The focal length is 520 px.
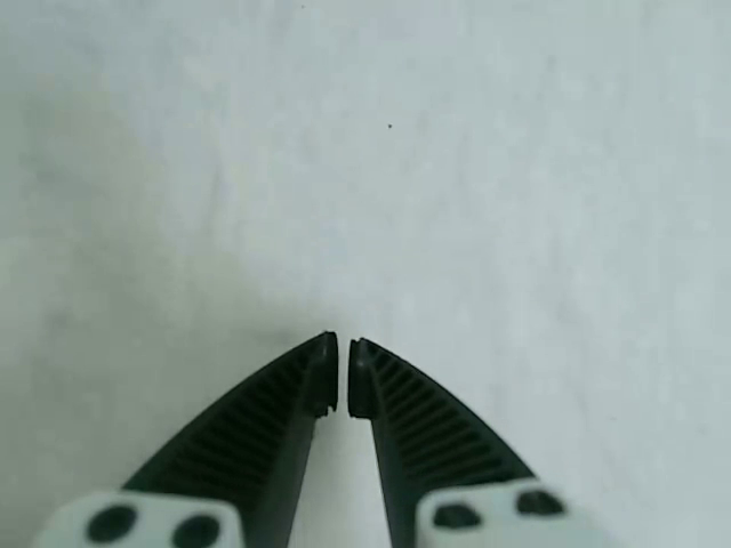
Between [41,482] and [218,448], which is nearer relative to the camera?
[218,448]

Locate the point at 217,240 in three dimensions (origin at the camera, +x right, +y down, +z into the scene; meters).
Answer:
(-0.042, -0.008, 0.153)

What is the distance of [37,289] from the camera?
148 mm

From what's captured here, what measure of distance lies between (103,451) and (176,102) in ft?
0.337

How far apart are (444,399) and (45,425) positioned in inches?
4.51

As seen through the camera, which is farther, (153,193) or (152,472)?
(153,193)

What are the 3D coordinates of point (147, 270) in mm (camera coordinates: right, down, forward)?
(-61, 1, 151)

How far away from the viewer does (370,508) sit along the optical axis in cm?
15.4

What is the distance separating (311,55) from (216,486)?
0.125 metres

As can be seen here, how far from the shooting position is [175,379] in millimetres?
149

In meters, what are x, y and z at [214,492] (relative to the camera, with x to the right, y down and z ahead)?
(-0.023, 0.035, 0.081)

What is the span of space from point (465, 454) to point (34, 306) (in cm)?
12.6

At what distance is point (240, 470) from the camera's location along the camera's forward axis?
86mm

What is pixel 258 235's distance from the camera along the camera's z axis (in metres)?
0.155

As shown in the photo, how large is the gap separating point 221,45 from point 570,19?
0.354 feet

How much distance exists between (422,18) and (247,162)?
0.070 metres

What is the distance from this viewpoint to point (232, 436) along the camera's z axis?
9.3 cm

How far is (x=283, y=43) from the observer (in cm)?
15.8

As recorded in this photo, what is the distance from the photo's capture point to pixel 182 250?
0.152 meters

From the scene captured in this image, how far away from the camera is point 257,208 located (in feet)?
0.508

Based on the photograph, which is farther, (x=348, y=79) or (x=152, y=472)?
(x=348, y=79)
